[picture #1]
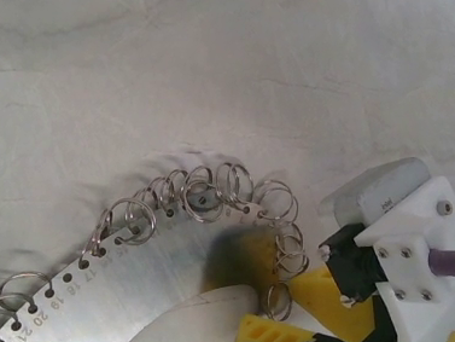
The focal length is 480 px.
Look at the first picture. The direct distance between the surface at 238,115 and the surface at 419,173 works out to 0.110 meters.
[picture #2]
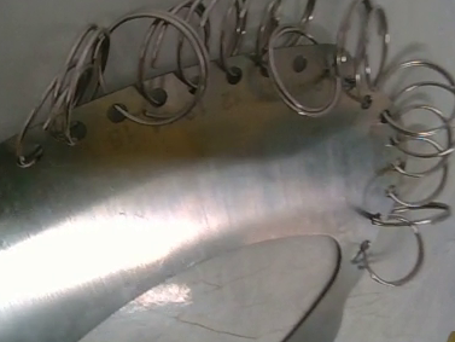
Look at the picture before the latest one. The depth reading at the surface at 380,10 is 0.321 meters.
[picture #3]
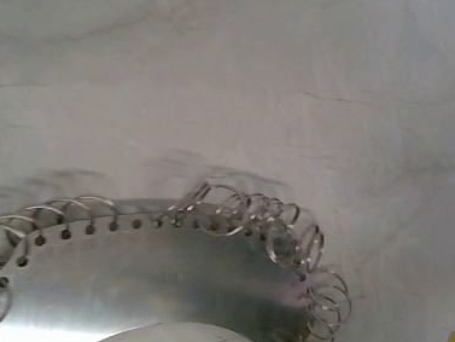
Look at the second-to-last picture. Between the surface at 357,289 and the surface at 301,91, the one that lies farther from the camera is the surface at 357,289.
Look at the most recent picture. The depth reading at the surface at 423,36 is 0.290 meters.
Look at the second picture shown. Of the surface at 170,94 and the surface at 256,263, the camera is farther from the surface at 256,263.
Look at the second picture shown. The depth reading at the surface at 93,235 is 0.108 meters.
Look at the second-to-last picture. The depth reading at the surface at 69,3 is 0.092 meters.
